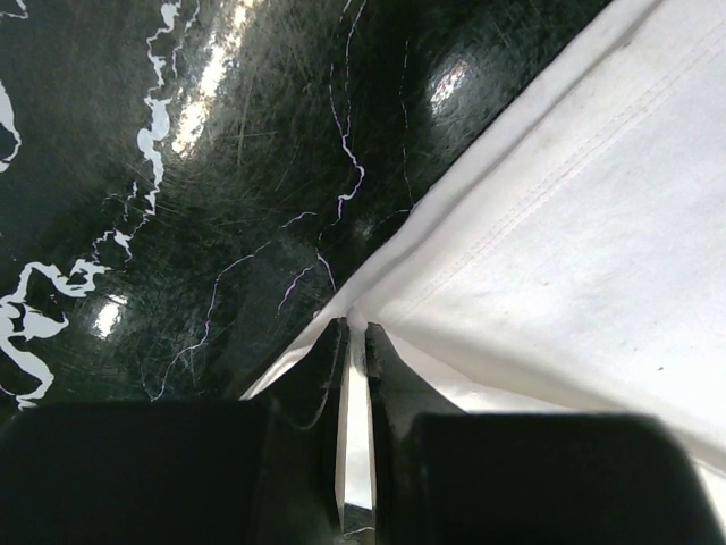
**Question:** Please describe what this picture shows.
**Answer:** A dark gripper is holding the edge of a piece of white stitched fabric over a shiny black surface with pale, vein-like markings.

**Question:** Estimate the distance from the camera to point (x=499, y=102). Use metres.
**Answer:** Point (x=499, y=102) lies at roughly 0.117 metres from the camera.

**Question:** Say how far point (x=492, y=110) is from point (x=383, y=369). Use metres.
**Answer:** The estimated distance from point (x=383, y=369) to point (x=492, y=110) is 0.074 metres.

**Question:** If you stretched a string from the point at pixel (x=590, y=227) straight to point (x=295, y=257), how long would it be? Use metres.
**Answer:** The distance from the point at pixel (x=590, y=227) to point (x=295, y=257) is 0.096 metres.

**Question:** Estimate the camera's range to the point at pixel (x=590, y=227). Use metres.
**Answer:** The distance from the camera to the point at pixel (x=590, y=227) is 0.140 metres.

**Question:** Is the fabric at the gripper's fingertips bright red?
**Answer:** No, the fabric is white.

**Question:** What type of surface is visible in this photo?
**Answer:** A glossy, dark, marble-patterned surface.

